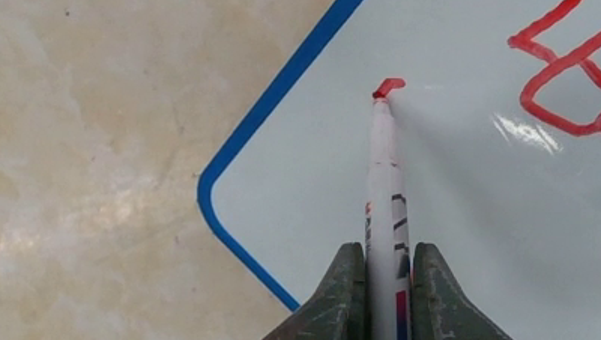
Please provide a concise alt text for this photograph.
A gripper holds a white marker while drawing in red on a whiteboard.

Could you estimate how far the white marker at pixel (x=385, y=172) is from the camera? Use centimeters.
16.2

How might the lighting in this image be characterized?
Bright, with some glare on the shiny surfaces.

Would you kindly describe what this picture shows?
Two dark gripper fingers hold a white marker against a blue-edged whiteboard that bears red marks and lies on a beige, marbled surface.

